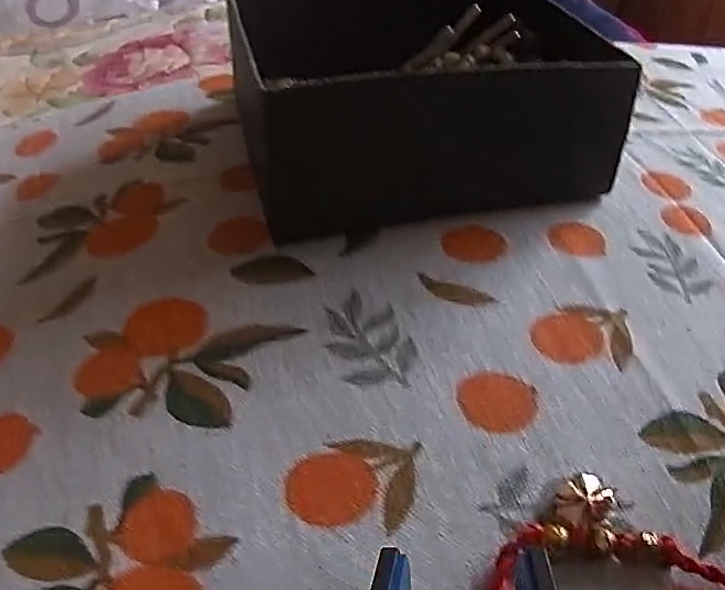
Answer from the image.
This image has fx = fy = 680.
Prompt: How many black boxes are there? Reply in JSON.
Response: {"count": 1}

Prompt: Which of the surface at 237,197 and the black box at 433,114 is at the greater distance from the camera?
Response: the surface at 237,197

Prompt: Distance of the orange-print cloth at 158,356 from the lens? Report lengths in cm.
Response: 18.8 centimeters

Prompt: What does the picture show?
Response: An open black box holding some metallic pieces sits on a white cloth printed with oranges and leaves, with a red braided cord with gold beads near the gripper's tips.

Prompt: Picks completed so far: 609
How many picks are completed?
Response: 609 picks

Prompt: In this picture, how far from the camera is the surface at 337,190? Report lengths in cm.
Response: 21.2 centimeters

